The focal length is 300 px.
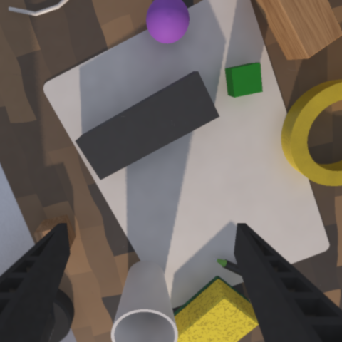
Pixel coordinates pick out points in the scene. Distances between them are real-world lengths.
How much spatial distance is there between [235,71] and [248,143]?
8.6 cm

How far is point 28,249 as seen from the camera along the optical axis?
4.385ft

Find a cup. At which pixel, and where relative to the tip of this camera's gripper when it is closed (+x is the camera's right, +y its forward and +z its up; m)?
(147,298), offset (-0.015, 0.171, -0.100)

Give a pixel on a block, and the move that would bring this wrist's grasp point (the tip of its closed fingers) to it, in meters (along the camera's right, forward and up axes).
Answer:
(148,125), offset (-0.013, 0.157, 0.076)

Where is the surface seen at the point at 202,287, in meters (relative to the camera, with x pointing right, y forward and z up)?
(0.041, 0.402, -0.156)

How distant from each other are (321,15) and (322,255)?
0.929 ft

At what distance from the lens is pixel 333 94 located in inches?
12.01

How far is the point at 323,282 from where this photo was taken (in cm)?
41.1

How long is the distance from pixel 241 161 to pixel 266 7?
154 millimetres

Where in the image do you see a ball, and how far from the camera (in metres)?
(167, 20), 0.259 metres

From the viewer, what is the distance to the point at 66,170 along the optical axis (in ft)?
1.111

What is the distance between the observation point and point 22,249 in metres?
1.336

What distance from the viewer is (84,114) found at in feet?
1.044

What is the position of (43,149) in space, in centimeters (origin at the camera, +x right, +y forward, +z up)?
(-14.4, 32.9, 2.4)

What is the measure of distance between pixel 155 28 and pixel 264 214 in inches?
9.57

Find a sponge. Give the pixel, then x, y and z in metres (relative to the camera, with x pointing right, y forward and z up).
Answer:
(215, 315), at (0.054, 0.366, -0.174)

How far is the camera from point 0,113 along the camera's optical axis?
31.3 centimetres

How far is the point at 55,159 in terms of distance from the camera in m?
0.333
